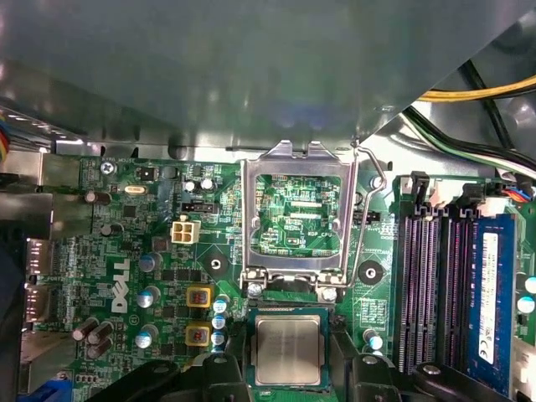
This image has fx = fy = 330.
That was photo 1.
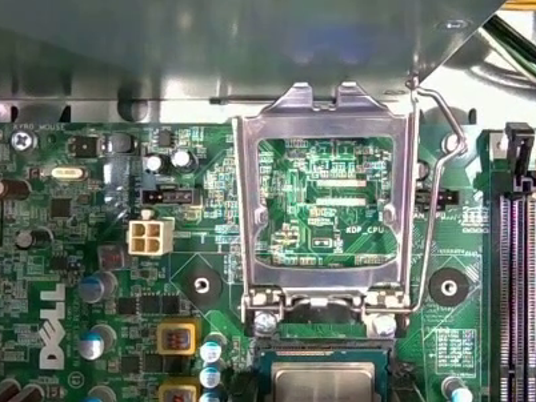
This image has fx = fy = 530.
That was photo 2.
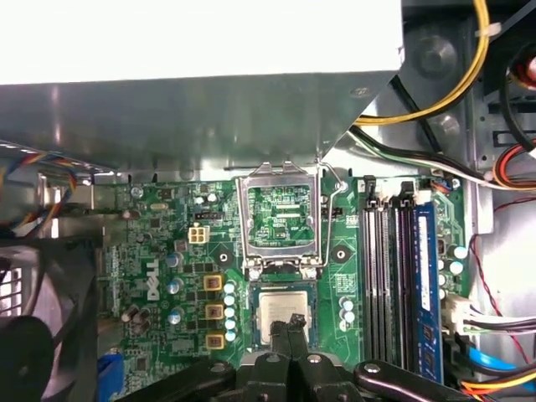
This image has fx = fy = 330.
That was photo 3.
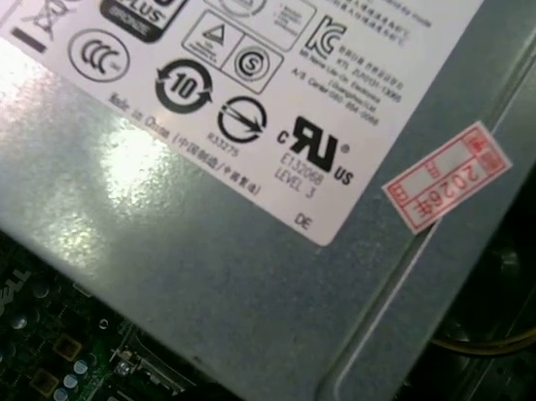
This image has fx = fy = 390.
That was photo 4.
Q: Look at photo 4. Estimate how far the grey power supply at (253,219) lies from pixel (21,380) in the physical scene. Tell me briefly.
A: About 19.1 cm apart.
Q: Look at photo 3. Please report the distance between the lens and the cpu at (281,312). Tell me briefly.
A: Maybe 20.4 cm.
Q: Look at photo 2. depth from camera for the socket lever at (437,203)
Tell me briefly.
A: Approximately 15.1 cm.
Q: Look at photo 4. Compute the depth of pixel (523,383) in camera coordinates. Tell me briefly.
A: About 18.5 cm from the camera.
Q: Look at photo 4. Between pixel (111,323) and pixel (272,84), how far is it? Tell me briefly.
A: Roughly 17.0 cm.
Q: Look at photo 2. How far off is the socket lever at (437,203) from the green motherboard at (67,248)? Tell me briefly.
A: Looks like 11.2 cm.
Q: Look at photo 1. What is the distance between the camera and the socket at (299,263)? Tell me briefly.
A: Estimated at 15.5 cm.
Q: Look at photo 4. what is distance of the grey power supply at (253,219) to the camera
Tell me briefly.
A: Estimated at 4.5 cm.
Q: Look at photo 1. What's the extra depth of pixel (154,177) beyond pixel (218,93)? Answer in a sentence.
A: Pixel (154,177) sits 7.2 cm further back.
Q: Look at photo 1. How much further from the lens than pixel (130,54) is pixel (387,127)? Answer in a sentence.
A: Pixel (387,127) sits 9.8 cm further back.
